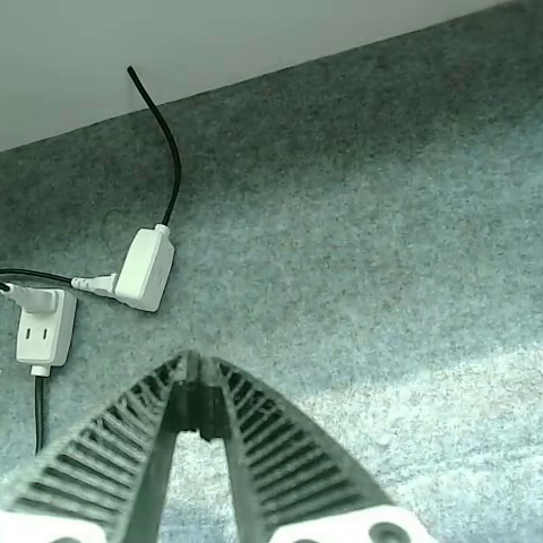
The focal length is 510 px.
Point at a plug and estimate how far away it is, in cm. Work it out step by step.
Position in the image: (44, 330)
Opposite edges: (37, 376), (52, 289)
Size in the image = √((52 − 37)² + (376 − 289)²) = 88 px
Actual size ≈ 5.7 cm
Depth = focal length × actual size ÷ size in the image = 510 × 5.7 ÷ 88 = 33.0 cm
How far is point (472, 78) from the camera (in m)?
0.371
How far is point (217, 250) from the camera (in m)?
0.353
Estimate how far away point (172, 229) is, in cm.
36.6
